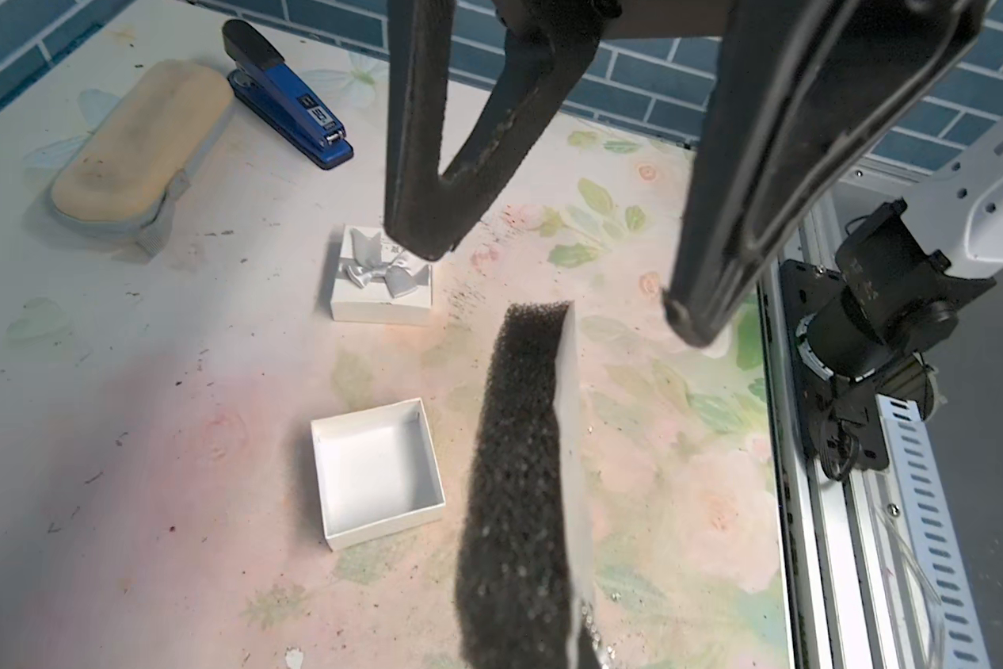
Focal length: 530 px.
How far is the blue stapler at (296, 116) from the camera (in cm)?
48.4
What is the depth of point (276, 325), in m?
0.401
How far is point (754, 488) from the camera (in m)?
0.411
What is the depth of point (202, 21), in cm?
57.8
